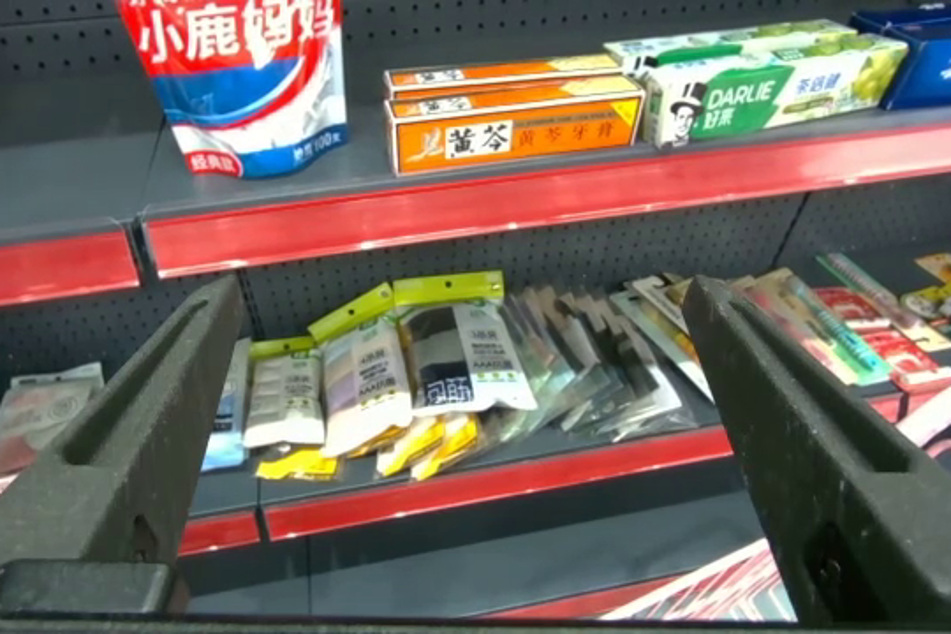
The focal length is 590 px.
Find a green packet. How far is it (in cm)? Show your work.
Position in the image: (740, 94)
Opposite edges: (769, 53), (780, 123)
Size in pixels = sqrt((780 - 769)^2 + (123 - 53)^2) = 71 px
Actual size: about 5.7 cm
Depth = focal length * actual size / size in pixels = 590 * 5.7 / 71 = 47.4 cm
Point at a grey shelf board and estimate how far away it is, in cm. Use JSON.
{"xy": [13, 161], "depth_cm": 48.7}
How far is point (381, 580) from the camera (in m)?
1.019
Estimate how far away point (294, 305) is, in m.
0.855
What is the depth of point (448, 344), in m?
0.743
